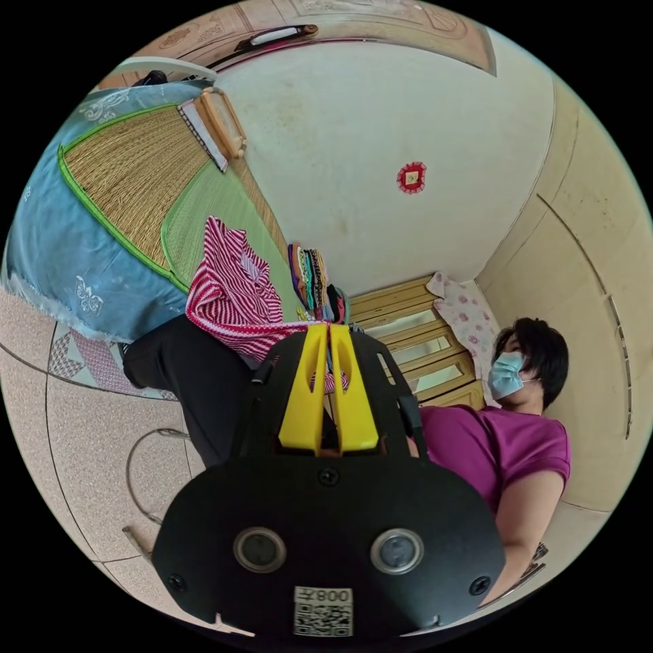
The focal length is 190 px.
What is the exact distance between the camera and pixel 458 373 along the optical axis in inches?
98.15

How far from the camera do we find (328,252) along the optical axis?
221.6 cm

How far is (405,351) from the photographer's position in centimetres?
284.2

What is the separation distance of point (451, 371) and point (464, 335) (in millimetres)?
594

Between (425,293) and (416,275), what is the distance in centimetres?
35.0

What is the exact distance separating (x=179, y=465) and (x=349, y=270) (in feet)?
9.053

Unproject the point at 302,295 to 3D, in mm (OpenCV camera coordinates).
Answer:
(-254, -358, 1854)

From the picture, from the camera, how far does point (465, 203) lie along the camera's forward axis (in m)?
1.645

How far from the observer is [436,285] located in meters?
2.914

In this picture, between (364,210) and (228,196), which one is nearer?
(228,196)

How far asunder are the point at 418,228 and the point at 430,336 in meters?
1.626

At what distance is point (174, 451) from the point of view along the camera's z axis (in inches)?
30.35

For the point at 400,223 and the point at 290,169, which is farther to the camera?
the point at 400,223

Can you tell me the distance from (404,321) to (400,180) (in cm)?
208.1

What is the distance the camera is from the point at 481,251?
255.8 cm

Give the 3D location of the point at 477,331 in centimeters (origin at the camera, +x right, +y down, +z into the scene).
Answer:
(236.8, -0.4, 247.3)

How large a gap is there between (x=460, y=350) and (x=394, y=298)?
138.4cm

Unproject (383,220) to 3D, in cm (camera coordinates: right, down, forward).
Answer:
(61.4, -124.2, 186.5)

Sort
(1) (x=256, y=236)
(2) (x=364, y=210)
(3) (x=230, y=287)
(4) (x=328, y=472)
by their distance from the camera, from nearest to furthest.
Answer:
(4) (x=328, y=472), (3) (x=230, y=287), (1) (x=256, y=236), (2) (x=364, y=210)

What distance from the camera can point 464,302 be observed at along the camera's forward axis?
271.7cm

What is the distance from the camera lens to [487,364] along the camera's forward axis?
7.234 feet

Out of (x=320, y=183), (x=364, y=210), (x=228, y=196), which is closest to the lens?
(x=228, y=196)

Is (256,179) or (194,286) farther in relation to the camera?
(256,179)
